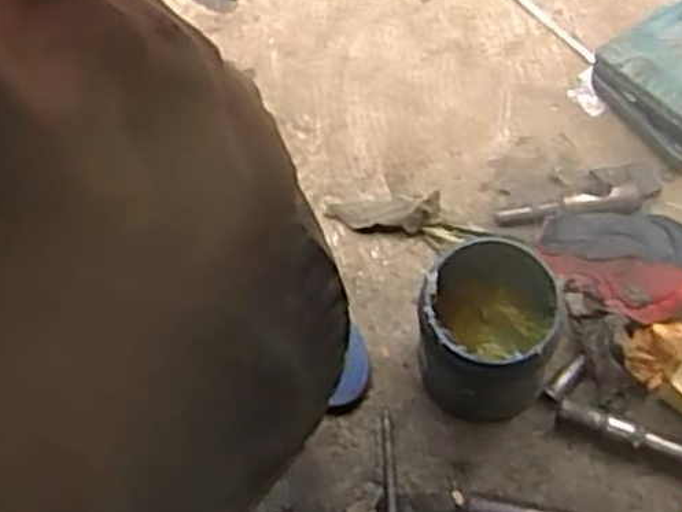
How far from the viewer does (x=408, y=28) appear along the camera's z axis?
117.6cm

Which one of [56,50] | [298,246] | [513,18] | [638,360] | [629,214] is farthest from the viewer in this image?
[513,18]

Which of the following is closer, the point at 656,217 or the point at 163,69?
the point at 163,69

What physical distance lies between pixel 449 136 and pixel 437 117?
1.18 inches

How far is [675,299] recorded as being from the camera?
0.939 metres

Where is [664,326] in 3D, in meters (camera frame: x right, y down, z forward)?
(0.339, 0.074, 0.944)

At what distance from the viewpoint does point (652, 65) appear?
104.4cm

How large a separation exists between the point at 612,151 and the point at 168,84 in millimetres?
828

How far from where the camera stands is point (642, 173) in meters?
1.060

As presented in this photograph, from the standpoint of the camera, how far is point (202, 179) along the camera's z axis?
0.376 m

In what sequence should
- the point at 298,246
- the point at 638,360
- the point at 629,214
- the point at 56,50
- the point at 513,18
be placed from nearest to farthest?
the point at 56,50
the point at 298,246
the point at 638,360
the point at 629,214
the point at 513,18

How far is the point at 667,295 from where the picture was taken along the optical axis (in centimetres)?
94.6

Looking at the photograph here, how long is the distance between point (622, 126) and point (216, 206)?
0.815m

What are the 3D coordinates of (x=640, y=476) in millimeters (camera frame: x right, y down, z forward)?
(303, 223, 923)

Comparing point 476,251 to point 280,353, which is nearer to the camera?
point 280,353

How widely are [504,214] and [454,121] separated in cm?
14.0

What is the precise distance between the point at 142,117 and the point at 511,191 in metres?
0.775

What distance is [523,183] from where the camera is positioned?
1.069 meters

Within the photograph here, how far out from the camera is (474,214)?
105.6 cm

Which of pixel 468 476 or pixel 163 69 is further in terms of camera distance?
pixel 468 476

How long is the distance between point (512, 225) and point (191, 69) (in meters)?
0.720

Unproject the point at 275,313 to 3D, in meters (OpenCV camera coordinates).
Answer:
(-0.035, 0.031, 0.498)

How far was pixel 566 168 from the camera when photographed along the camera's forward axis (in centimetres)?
108.0
